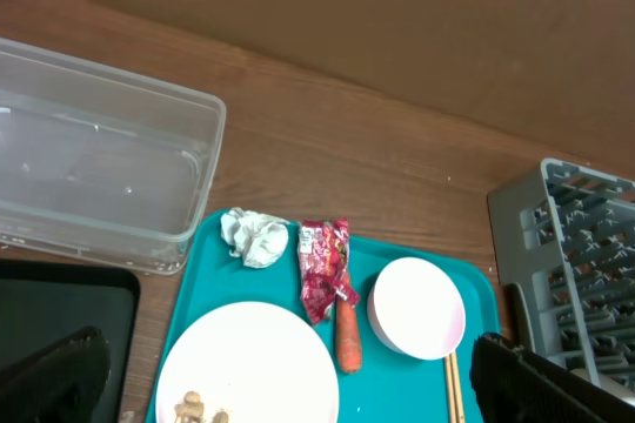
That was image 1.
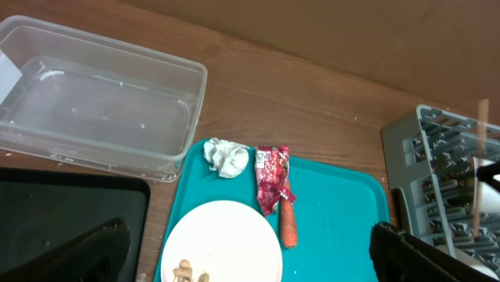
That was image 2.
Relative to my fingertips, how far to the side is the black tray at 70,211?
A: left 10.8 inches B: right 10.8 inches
A
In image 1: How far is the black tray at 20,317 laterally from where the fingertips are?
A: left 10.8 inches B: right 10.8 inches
A
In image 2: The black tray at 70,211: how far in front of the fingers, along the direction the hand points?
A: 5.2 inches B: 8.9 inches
B
